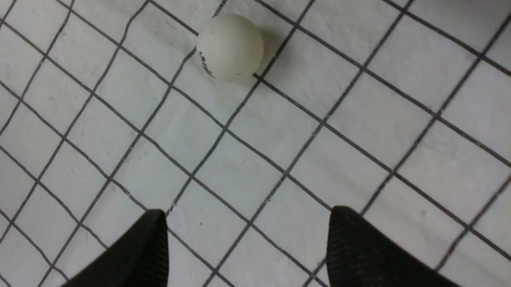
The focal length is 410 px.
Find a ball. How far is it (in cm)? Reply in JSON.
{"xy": [230, 43], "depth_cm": 22.6}
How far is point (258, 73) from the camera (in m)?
0.257
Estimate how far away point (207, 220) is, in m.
0.265
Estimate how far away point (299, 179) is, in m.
0.250
